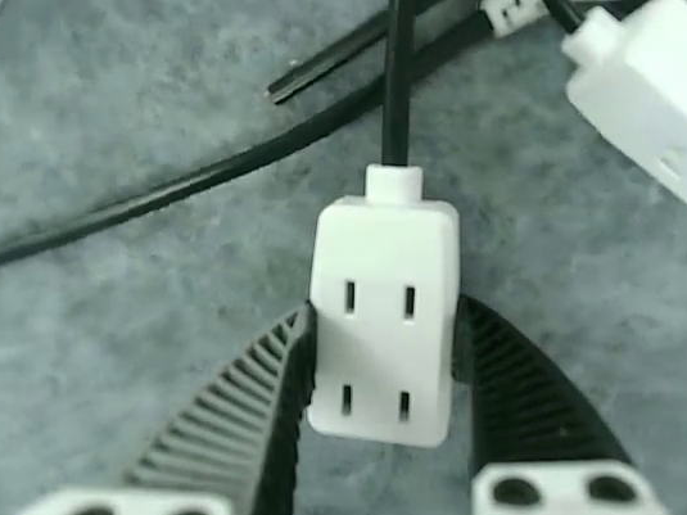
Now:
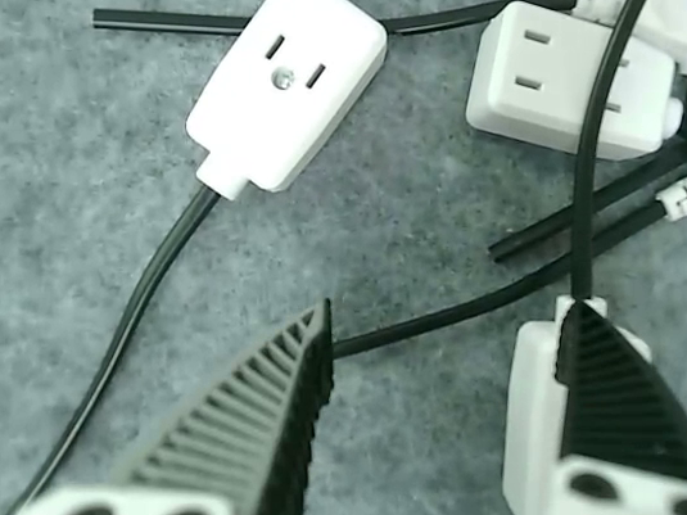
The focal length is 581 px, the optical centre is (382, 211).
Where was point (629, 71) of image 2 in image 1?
out of view
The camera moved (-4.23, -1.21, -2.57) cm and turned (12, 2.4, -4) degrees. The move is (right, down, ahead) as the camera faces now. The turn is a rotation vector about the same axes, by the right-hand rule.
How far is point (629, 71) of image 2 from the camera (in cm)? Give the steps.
In image 1: out of view, so can't triangulate
Estimated depth: about 12.7 cm
